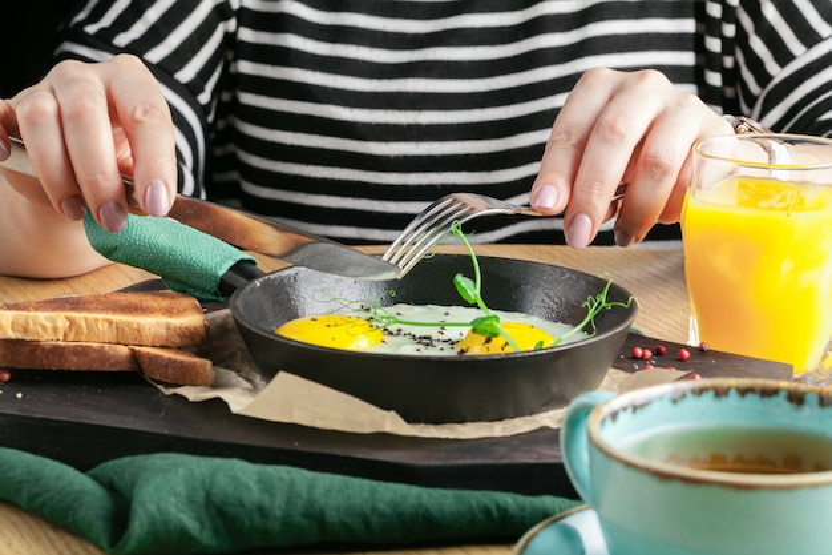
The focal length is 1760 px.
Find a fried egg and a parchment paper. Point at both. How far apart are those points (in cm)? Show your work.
Fried egg: at (424, 336), depth ≈ 72.8 cm
Parchment paper: at (343, 406), depth ≈ 64.5 cm
Offset in the image plane ≈ 3.8 cm
Depth offset = 72.8 − 64.5 = 8.3 cm
Distance = √(offset in the image plane² + depth offset²) = √(3.8² + 8.3²) = 9.1 cm
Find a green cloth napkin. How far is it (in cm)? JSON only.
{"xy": [169, 253], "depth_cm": 80.7}
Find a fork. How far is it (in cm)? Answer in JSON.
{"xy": [445, 218], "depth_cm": 77.2}
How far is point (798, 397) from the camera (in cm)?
53.9
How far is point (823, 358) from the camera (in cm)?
79.1
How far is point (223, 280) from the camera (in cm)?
80.7
